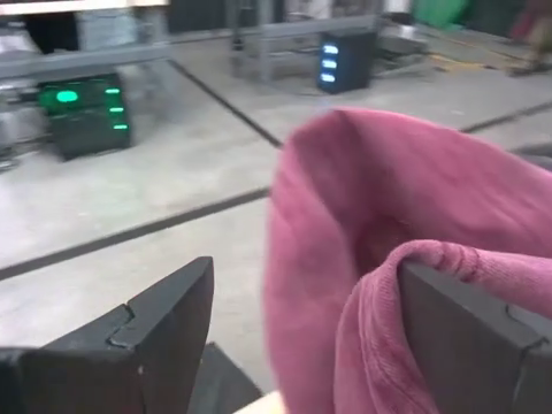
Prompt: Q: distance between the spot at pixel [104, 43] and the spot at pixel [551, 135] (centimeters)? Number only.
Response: 328

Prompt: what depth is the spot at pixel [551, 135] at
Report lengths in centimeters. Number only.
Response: 272

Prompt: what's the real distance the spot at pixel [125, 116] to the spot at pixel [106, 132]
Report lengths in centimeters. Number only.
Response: 16

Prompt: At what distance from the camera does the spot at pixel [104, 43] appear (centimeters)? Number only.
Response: 259

